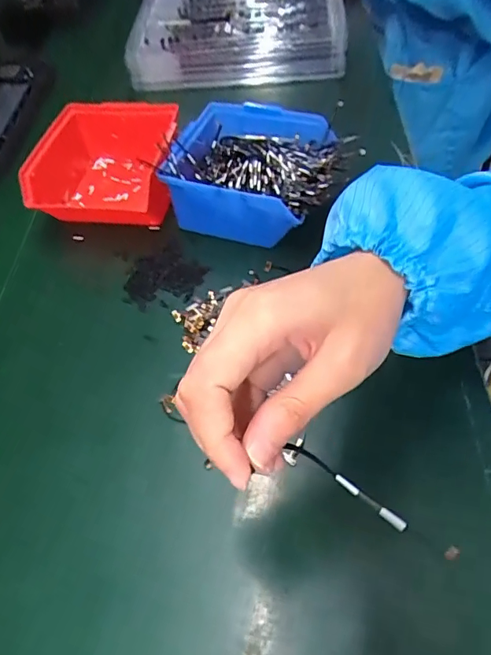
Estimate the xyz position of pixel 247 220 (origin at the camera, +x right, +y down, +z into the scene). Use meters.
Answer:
(0.002, -0.094, 0.426)

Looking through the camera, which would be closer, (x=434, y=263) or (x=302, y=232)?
(x=434, y=263)

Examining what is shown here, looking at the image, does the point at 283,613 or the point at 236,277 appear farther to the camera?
the point at 236,277

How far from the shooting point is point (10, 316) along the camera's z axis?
0.43m

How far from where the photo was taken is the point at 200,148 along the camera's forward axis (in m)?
0.47

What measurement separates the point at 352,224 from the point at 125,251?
0.943 feet

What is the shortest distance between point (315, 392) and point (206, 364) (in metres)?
0.05

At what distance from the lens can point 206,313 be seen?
39.9cm

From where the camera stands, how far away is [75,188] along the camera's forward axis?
20.68 inches

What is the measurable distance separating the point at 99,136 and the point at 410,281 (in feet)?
1.42

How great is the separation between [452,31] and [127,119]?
0.56 m

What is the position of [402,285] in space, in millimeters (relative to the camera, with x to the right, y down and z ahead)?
(69, -19, 215)

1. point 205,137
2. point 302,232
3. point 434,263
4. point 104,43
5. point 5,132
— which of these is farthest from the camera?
point 104,43

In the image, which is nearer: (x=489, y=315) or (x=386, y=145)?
(x=489, y=315)

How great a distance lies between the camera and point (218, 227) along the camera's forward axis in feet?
1.48

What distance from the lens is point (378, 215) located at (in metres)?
0.23

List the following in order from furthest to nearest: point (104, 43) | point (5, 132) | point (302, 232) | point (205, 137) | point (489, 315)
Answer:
point (104, 43)
point (5, 132)
point (205, 137)
point (302, 232)
point (489, 315)

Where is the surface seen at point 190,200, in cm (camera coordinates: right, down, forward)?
(-4.9, -11.3, 43.3)

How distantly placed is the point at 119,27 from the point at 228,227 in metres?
0.68

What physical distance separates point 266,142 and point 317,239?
12.2 cm

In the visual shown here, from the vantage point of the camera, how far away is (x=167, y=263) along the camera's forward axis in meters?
0.44

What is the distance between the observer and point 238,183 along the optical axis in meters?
0.44

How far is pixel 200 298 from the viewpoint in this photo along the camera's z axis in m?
0.41
